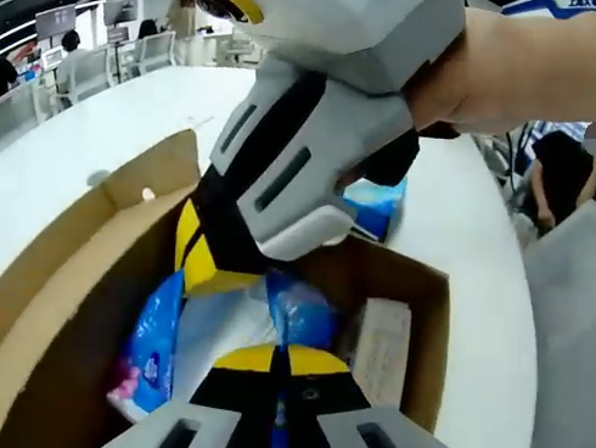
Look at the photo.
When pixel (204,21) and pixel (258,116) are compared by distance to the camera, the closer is pixel (258,116).
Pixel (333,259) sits 0.142 m from the camera.
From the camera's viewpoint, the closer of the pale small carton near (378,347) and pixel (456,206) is the pale small carton near (378,347).
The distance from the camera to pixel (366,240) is 0.128 m.
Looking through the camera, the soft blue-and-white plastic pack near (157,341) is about 0.105 m away.
